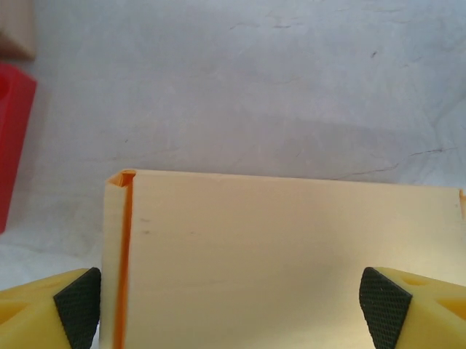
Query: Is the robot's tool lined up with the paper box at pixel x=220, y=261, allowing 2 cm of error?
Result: Yep.
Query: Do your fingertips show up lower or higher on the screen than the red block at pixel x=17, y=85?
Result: Lower.
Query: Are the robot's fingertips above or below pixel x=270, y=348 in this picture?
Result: Above.
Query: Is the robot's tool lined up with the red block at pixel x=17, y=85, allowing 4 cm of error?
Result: Nope.
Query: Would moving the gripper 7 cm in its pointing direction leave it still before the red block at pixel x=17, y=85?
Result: Nope.
